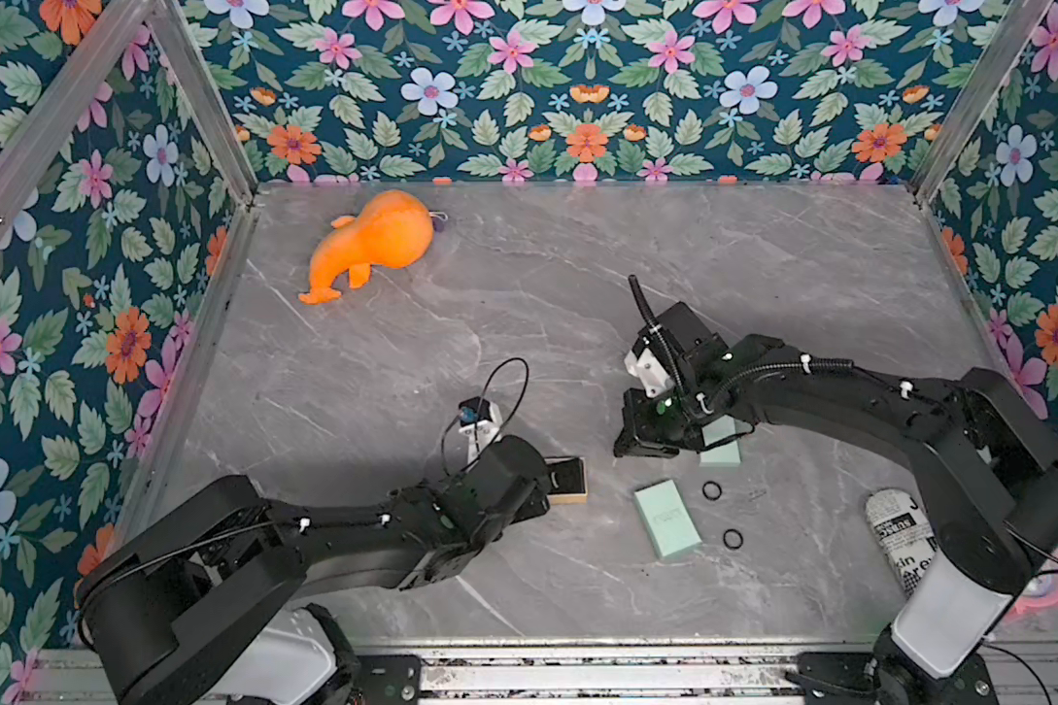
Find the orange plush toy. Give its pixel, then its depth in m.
(394, 229), 1.083 m
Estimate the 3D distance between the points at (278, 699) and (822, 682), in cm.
53.3
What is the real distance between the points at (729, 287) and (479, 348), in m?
0.394
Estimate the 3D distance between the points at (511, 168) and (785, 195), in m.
0.477
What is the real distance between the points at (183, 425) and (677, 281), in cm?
73.6
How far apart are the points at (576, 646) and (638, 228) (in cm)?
62.3
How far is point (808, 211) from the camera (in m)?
1.198
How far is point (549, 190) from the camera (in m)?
1.224
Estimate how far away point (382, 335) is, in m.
1.045
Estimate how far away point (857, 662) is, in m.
0.768
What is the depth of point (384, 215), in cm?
106.7
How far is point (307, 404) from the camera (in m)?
0.977
